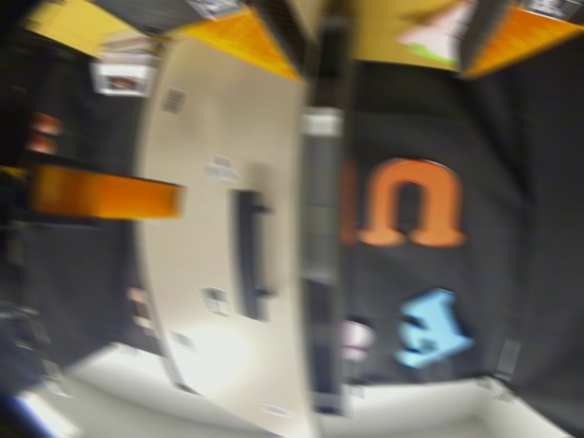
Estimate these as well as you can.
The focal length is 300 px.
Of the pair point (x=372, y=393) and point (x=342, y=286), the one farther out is point (x=372, y=393).
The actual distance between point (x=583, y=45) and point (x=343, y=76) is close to 84.3 centimeters.
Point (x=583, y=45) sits 37.6 centimeters from the camera.
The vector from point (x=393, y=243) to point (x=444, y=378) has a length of 75.0 centimeters.
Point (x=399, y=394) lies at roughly 118.3 centimeters from the camera.
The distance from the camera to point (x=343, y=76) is 38.2 centimeters.
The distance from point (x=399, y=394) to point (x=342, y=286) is 126.6 centimeters.
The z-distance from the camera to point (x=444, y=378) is 94.6 centimeters.
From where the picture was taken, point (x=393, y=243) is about 87.7 centimeters away.
